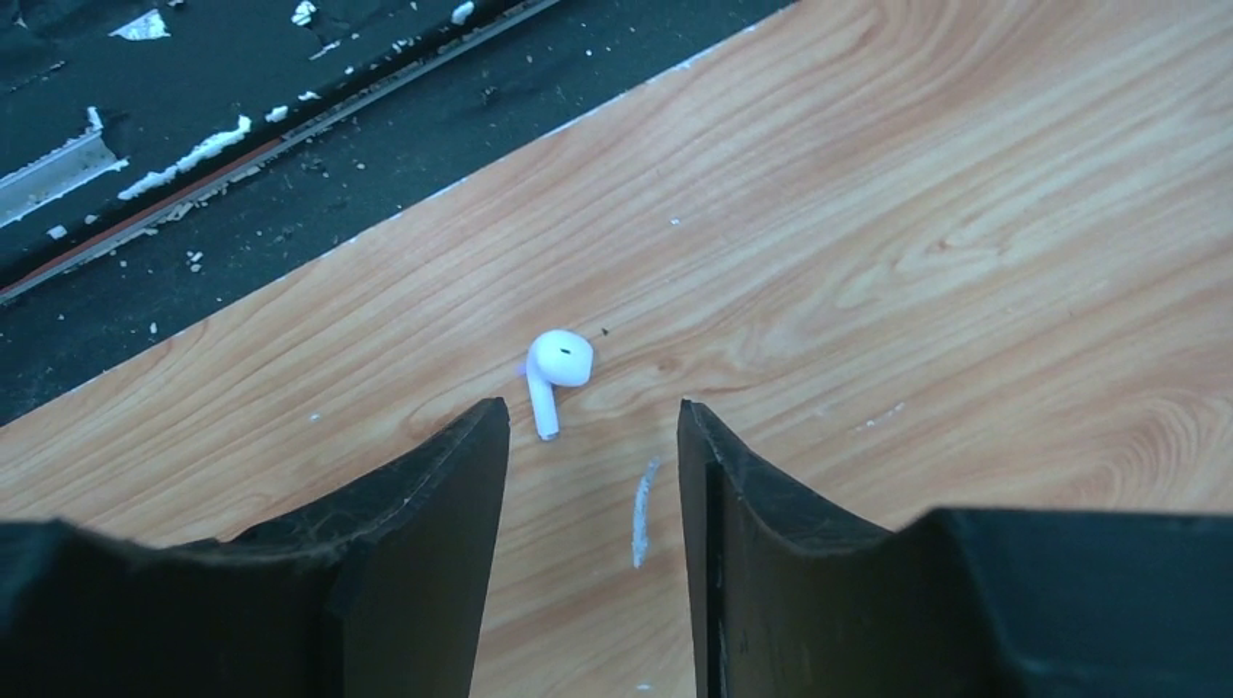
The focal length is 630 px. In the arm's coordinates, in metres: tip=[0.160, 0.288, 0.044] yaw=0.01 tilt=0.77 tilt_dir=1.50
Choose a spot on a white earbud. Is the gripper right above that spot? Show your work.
White earbud: at (557, 368)
Going straight down, the gripper lands at: (582, 394)
Error right in the picture ≈ -0.007 m
Error up in the picture ≈ 0.009 m
Picture right, in the arm's axes = (cos(yaw), sin(yaw)) = (cos(0.01), sin(0.01)) = (1.000, 0.010)
Picture up, in the arm's axes = (-sin(yaw), cos(yaw)) = (-0.010, 1.000)
Move = error right × picture right + error up × picture up = -0.007 × (1.000, 0.010) + 0.009 × (-0.010, 1.000) = (-0.007, 0.009) m
Target = tip + move = (0.160, 0.288) + (-0.007, 0.009) = (0.153, 0.297) m
Distance to move = √((-0.007)² + 0.009²) = 0.011 m
Lined up (within 0.02 m)? 0.011 < 0.02, so yes
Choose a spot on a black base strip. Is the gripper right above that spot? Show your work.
Black base strip: at (220, 131)
Going straight down, the gripper lands at: (582, 394)
Error right in the picture ≈ -0.100 m
Error up in the picture ≈ 0.076 m
Picture right, in the arm's axes = (cos(yaw), sin(yaw)) = (cos(0.01), sin(0.01)) = (1.000, 0.010)
Picture up, in the arm's axes = (-sin(yaw), cos(yaw)) = (-0.010, 1.000)
Move = error right × picture right + error up × picture up = -0.100 × (1.000, 0.010) + 0.076 × (-0.010, 1.000) = (-0.101, 0.075) m
Target = tip + move = (0.160, 0.288) + (-0.101, 0.075) = (0.059, 0.363) m
Distance to move = √((-0.101)² + 0.075²) = 0.126 m
Lined up (within 0.02 m)? 0.126 ≥ 0.02, so no
